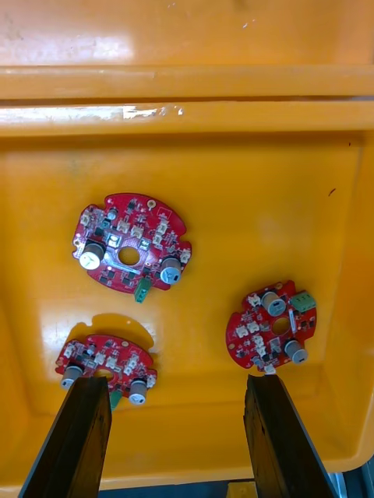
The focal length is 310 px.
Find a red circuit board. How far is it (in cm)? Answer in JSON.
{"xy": [125, 362], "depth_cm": 28.0}
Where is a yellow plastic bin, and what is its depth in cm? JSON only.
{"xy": [284, 165], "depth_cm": 23.7}
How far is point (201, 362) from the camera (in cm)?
30.1
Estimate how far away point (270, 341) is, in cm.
28.4
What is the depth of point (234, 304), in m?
0.279
